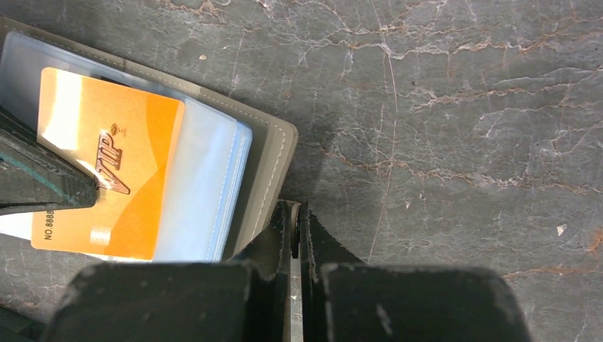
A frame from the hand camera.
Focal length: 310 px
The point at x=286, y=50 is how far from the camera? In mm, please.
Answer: Estimated at 143 millimeters.
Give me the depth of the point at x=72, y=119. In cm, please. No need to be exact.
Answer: Approximately 13 centimeters.
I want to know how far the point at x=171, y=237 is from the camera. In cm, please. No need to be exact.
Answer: Approximately 15 centimeters.
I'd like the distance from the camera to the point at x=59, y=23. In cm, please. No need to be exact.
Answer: Estimated at 15 centimeters.
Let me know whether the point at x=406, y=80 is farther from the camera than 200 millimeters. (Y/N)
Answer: N
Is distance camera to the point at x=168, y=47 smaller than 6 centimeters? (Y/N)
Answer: N
